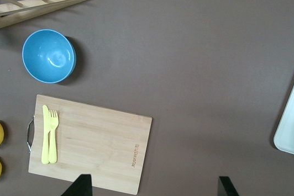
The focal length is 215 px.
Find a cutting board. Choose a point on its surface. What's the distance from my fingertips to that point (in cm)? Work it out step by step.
Where the fingertips would meet: pixel (155, 187), depth ~ 16.4 cm
Cutting board: pixel (100, 146), depth ~ 61.4 cm
Forward = object depth - fingertip depth = 61.4 - 16.4 = 45.0 cm
Right of the fingertips ~ -18.4 cm
Down from the fingertips ~ 5.1 cm
Distance = sqrt(forward**2 + right**2 + down**2) = sqrt(45.0**2 + (-18.4)**2 + 5.1**2) = 48.9 cm
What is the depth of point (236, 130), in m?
0.616
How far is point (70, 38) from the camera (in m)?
0.587
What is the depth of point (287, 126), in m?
0.608
